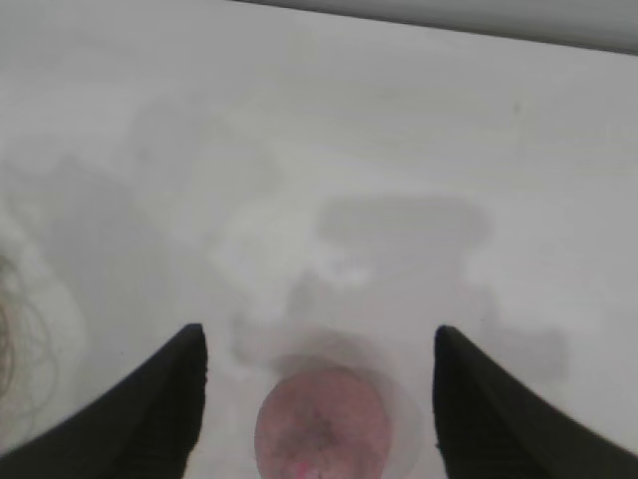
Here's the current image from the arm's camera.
The point @ (322,425) is how far from the camera (cm)?
22.2
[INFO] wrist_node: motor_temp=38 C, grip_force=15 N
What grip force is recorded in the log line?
15 N
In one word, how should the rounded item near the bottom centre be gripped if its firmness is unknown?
Gently
How far does the point at (320,189) lie from the point of view of this shot (cm)?
27.5
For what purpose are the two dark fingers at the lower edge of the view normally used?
They are normally used to grasp and hold objects.
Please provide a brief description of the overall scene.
A pale, smooth surface with soft grey shadows fills most of the view, and a grey band runs along the top edge. A rounded pink item lies near the bottom centre between two dark, blurry gripper fingers. Part of a pale, curved object with some brown in it is visible at the left edge.
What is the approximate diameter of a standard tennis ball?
A standard tennis ball is approximately 6.7 centimetres in diameter.
